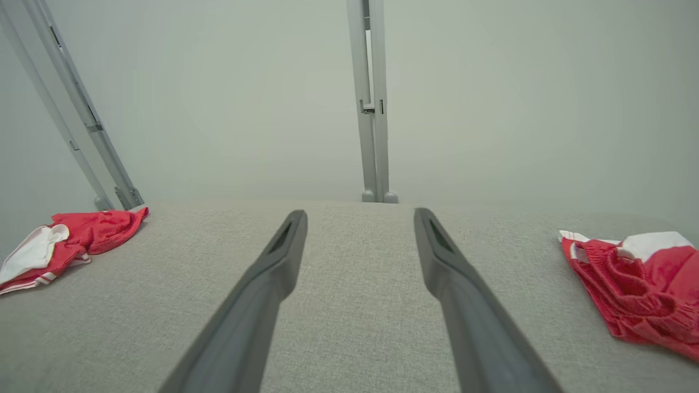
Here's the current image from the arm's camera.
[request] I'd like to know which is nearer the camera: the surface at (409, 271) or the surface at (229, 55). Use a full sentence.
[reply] Of the surface at (409, 271) and the surface at (229, 55), nearest the camera position is the surface at (409, 271).
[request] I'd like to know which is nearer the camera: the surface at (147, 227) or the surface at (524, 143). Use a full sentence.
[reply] Of the surface at (147, 227) and the surface at (524, 143), nearest the camera position is the surface at (147, 227).
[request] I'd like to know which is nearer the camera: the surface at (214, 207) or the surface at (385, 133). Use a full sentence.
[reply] Of the surface at (214, 207) and the surface at (385, 133), nearest the camera position is the surface at (214, 207).
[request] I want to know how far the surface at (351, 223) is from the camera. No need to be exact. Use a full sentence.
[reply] The surface at (351, 223) is at a depth of 434mm.
